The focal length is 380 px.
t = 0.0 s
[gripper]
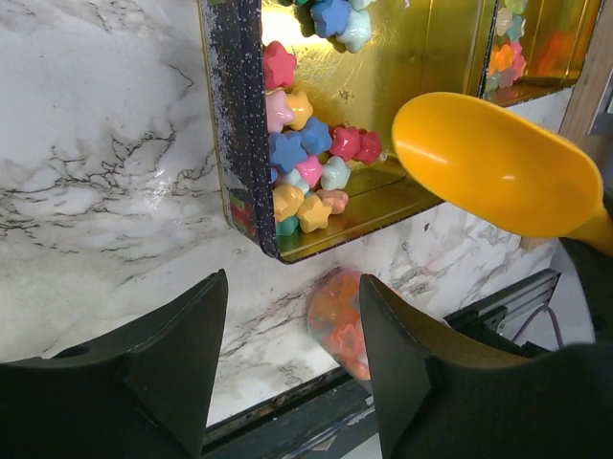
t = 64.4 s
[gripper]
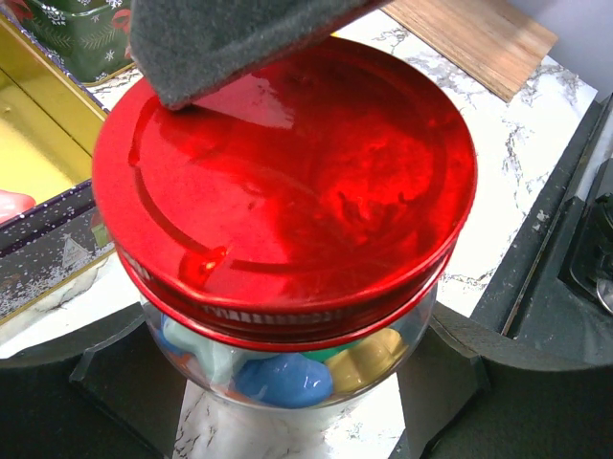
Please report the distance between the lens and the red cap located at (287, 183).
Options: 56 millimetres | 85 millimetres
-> 56 millimetres
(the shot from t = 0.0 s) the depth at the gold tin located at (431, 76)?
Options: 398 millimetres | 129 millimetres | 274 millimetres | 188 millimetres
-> 274 millimetres
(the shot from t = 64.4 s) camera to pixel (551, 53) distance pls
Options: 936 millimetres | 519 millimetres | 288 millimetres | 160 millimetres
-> 519 millimetres
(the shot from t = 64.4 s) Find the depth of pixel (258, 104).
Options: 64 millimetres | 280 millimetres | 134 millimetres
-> 64 millimetres
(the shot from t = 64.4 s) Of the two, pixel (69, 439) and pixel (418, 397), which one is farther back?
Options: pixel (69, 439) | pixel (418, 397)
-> pixel (418, 397)
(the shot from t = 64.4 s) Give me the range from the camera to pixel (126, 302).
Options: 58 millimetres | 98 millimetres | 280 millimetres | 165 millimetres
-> 165 millimetres
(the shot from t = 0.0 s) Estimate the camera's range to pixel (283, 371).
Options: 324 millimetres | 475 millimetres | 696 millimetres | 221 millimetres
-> 324 millimetres
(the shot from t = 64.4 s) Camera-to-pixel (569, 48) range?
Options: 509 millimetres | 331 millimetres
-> 509 millimetres
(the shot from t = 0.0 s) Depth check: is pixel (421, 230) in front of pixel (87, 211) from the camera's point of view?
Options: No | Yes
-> No
